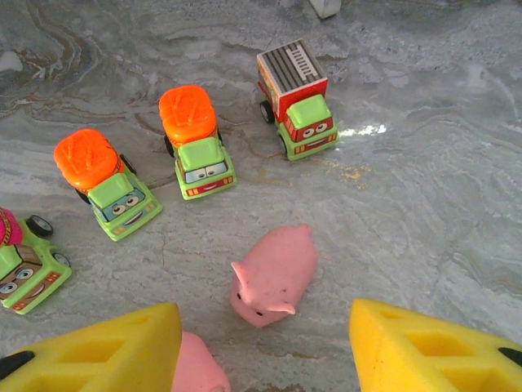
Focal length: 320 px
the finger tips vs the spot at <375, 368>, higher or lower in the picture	higher
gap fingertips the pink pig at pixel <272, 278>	1.6 in
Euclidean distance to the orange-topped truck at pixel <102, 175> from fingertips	4.1 in
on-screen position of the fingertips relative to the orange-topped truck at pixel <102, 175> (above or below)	below
